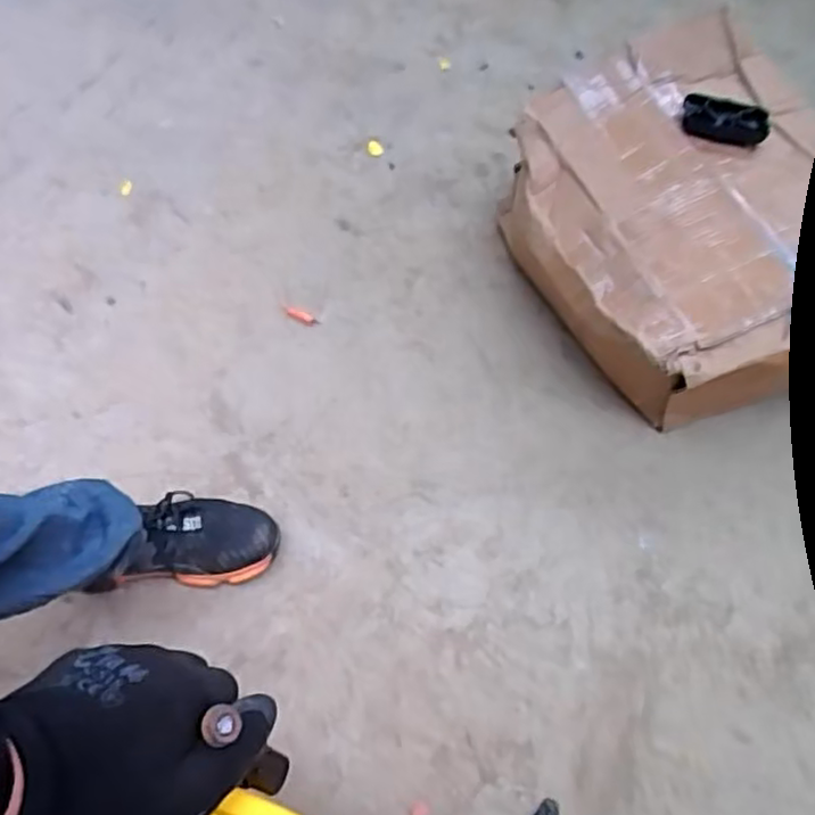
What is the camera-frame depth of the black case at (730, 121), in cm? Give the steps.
Edges: (681, 113), (770, 131)
Real size across the view ≈ 11.7 cm
Size in pixels = √((770 − 681)² + (131 − 113)²) = 91 px
Focal length ≈ 730 px
Depth = focal length × real size ÷ size in pixels = 730 × 11.7 ÷ 91 = 93.9 cm
